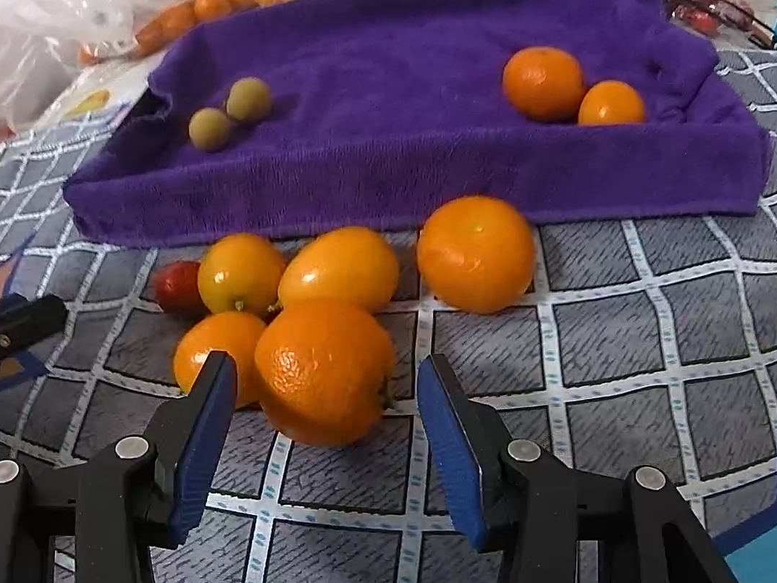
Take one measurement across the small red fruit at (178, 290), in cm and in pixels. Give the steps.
True size ≈ 2.0 cm
Endpoints: (174, 262), (182, 313)
Apparent size = √((182 − 174)² + (313 − 262)²) = 52 px
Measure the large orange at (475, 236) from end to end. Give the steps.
True size ≈ 3.8 cm
Endpoints: (475, 196), (475, 312)
Apparent size = 312 − 196 = 116 px
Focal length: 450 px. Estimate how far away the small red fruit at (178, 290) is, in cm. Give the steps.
Depth = focal length × true size ÷ apparent size = 450 × 2.0 ÷ 52 = 17.3 cm
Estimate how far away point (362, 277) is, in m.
0.142
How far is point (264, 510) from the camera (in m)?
0.115
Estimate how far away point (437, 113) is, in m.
0.213
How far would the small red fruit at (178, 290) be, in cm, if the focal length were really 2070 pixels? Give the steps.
Depth = focal length × true size ÷ apparent size = 2070 × 2.0 ÷ 52 = 79.6 cm
